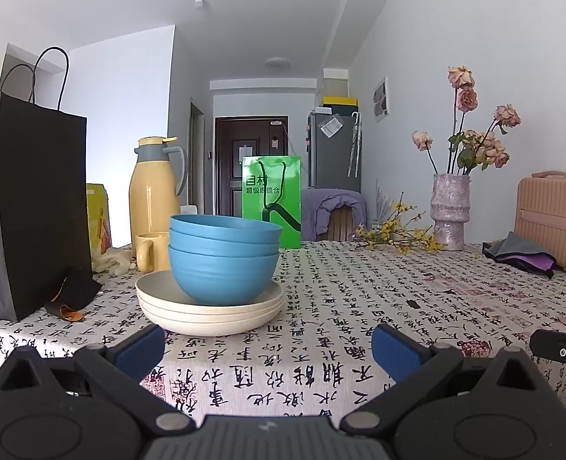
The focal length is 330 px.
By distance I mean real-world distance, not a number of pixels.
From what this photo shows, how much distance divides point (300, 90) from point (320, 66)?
35.02 inches

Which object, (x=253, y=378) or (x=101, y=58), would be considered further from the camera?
(x=101, y=58)

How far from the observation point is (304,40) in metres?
3.321

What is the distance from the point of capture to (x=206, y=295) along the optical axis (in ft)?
1.224

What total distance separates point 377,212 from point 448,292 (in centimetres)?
249.5

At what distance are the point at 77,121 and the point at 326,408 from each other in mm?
624

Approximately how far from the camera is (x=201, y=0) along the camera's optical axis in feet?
7.527

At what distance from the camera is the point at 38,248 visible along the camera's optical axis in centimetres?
39.8

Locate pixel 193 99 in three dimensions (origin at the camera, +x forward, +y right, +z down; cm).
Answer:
(386.4, -113.5, -170.9)

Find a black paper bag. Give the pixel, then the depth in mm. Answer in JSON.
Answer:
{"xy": [23, 214], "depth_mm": 362}

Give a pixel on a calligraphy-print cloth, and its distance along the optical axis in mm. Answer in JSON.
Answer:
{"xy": [358, 306], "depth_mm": 470}

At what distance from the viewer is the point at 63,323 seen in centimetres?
34.8

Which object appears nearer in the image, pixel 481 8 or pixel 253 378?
pixel 253 378

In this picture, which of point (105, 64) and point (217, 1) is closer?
point (217, 1)

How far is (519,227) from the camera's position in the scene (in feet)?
2.658

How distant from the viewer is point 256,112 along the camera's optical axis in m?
5.113

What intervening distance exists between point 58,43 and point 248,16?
7.065ft

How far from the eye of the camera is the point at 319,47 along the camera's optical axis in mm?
3490

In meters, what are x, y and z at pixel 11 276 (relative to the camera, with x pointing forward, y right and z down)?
(0.328, -0.373, 0.059)
